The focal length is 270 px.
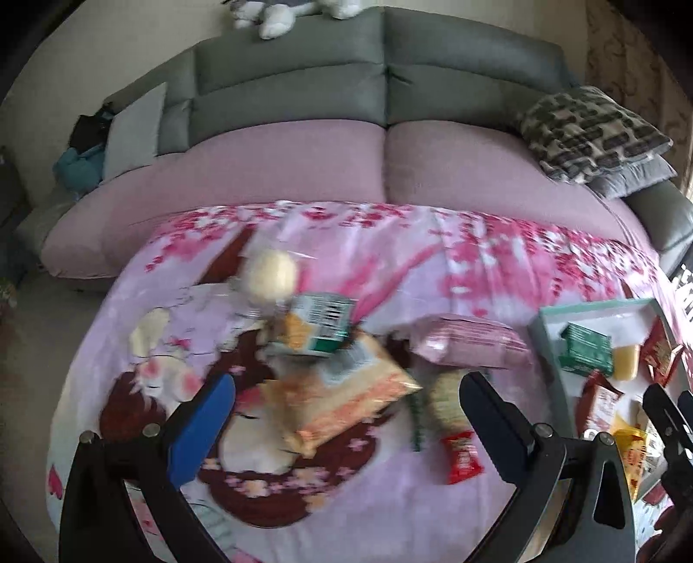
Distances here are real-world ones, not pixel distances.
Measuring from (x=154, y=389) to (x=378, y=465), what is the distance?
217 mm

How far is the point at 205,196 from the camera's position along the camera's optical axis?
0.457 meters

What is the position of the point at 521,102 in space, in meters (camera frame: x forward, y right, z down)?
(0.572, 0.605, -0.674)

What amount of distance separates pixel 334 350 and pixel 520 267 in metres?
0.245

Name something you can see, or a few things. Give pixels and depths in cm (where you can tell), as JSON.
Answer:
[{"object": "clear bag", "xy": [271, 275]}, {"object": "flat orange packet", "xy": [346, 394], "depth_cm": 17.1}, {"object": "clear wrapper", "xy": [441, 389]}, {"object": "small red candy", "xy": [463, 451], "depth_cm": 15.7}, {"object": "pink flowery cloth", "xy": [390, 259], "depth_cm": 29.3}, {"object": "long pink packet", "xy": [471, 346], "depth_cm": 18.0}]

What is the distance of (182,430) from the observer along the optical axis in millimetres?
64

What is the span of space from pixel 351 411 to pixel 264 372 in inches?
3.51

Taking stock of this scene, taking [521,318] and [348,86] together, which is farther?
[348,86]

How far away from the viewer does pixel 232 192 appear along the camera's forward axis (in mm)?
450

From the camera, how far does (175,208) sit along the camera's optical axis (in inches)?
18.13

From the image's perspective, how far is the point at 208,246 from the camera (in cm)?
32.7

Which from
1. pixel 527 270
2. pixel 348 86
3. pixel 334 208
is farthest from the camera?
pixel 348 86

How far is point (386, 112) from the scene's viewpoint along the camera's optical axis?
745 mm

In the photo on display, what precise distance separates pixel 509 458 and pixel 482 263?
26.0cm

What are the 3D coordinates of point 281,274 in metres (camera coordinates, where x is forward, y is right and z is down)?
(0.234, -0.058, -0.021)

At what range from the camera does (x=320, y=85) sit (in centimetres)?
68.6

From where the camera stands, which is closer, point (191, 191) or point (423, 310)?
point (423, 310)

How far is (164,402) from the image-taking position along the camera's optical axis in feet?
0.638
